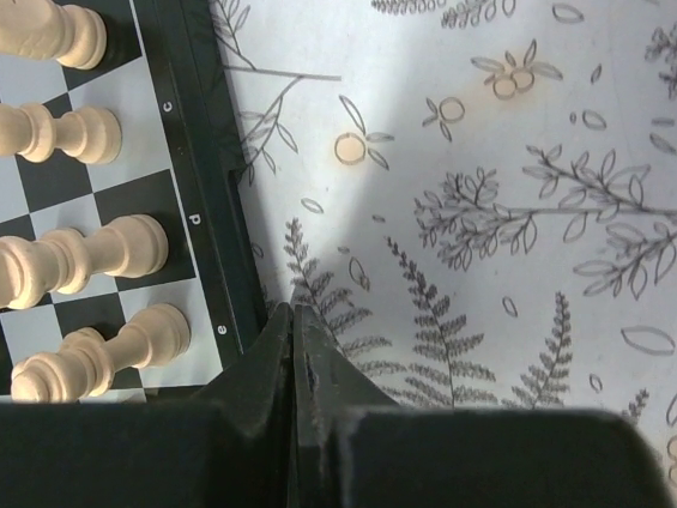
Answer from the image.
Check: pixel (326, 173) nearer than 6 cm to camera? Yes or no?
No.
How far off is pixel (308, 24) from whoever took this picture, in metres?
It's about 0.137 m away.
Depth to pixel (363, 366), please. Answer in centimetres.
About 14.8 cm.
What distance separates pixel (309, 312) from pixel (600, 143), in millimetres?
About 78 mm apart.
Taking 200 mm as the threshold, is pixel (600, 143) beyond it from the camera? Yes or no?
No.
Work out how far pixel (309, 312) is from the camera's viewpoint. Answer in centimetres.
About 13.6 cm.
